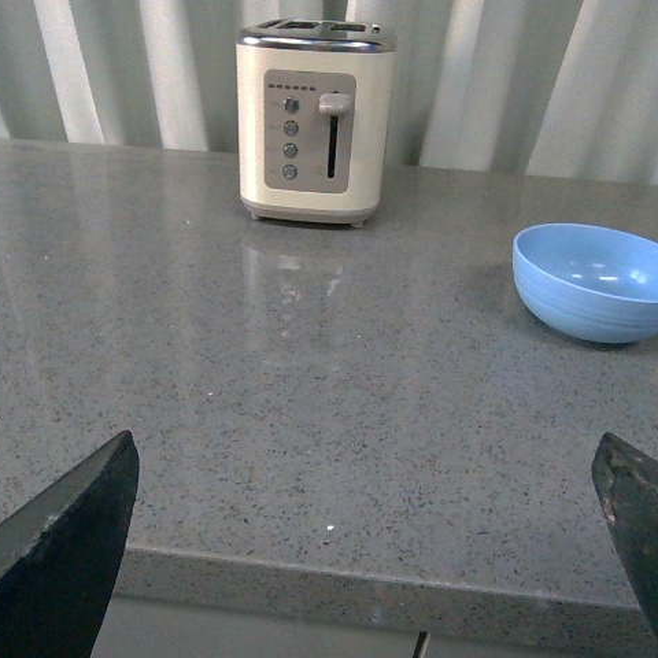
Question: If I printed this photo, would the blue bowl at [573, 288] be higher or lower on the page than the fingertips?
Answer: higher

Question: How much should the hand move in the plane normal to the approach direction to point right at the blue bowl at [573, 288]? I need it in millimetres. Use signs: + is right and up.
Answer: 167, -83

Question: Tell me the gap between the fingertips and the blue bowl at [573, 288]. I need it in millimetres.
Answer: 312

